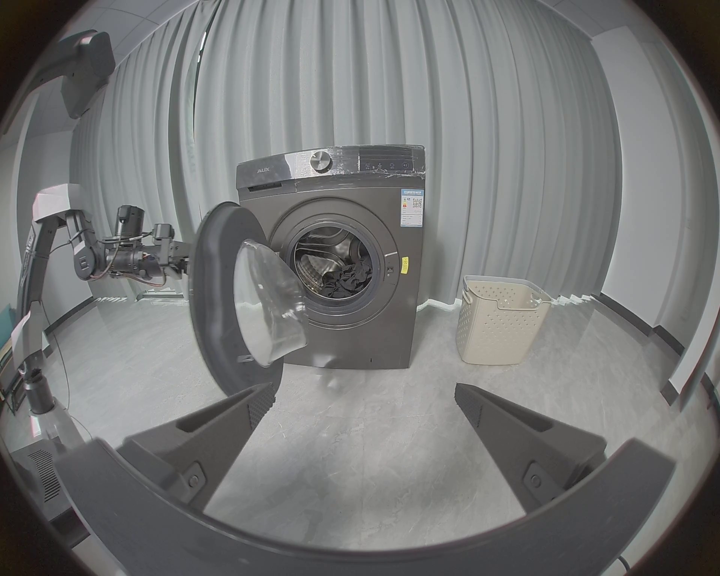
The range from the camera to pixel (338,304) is 71.5 centimetres.
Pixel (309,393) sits 70.8 centimetres from the camera.
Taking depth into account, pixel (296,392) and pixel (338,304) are 40.1 centimetres apart.
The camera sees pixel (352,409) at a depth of 64.3 centimetres.
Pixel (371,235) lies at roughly 58.3 centimetres from the camera.
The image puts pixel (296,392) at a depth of 70.7 centimetres.
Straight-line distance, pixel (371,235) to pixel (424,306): 88.5 centimetres.
